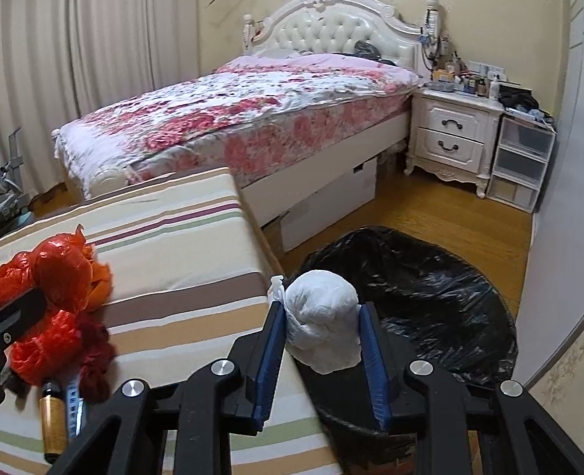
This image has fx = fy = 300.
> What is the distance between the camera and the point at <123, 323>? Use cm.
22.7 centimeters
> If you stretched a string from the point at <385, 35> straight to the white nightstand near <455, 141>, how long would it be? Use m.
0.966 meters
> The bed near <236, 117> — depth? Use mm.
819 millimeters
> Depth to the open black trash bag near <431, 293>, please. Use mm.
354 millimeters
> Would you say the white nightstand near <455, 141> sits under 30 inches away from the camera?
no
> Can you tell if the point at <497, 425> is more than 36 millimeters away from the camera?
yes
